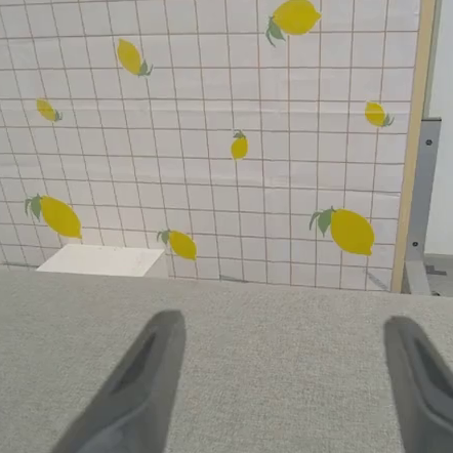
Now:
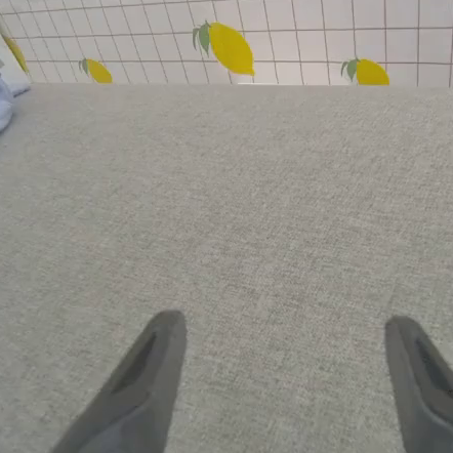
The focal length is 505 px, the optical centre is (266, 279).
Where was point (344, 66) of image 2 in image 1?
[159, 234]
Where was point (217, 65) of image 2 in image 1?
[47, 228]
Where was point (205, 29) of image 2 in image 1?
[37, 200]
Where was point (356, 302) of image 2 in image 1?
hidden
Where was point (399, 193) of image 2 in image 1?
hidden
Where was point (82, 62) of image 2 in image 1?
out of view
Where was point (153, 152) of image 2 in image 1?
out of view
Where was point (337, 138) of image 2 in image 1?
[120, 325]
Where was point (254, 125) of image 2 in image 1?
[66, 314]
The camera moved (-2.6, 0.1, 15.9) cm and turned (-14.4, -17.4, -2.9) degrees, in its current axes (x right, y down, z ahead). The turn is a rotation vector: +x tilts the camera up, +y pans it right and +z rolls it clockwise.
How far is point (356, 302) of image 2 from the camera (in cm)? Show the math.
Same point in image 1: hidden, so can't triangulate
Depth by eye ~ 16.4 cm
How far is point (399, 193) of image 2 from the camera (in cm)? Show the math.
Same point in image 1: hidden, so can't triangulate
Depth by eye ~ 20.7 cm
